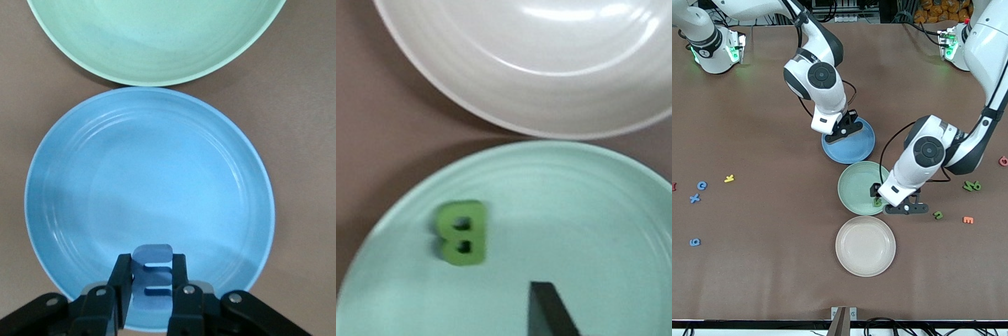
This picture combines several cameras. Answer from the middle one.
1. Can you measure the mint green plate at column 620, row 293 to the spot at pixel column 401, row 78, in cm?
16.1 cm.
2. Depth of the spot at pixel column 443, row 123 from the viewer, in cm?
23.5 cm.
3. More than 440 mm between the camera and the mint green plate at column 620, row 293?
No.
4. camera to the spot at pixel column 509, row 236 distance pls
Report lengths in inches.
9.8 in.
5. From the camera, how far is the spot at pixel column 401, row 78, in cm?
22.5 cm.
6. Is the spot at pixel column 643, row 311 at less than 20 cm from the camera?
No.
